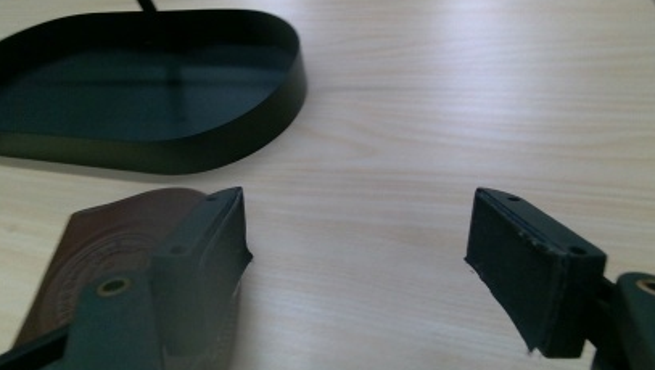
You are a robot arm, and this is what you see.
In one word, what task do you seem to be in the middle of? Grasping
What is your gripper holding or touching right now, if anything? Nothing held between the fingers
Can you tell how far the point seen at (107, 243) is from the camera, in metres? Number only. 0.157
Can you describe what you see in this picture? My two dark gripper fingers are open above a light wood-grain table, with a brown, leather-like item with an embossed pattern partly behind the left finger and a dark, round-ended tray at the upper left.
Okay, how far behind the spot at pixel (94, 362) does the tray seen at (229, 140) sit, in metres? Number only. 0.157
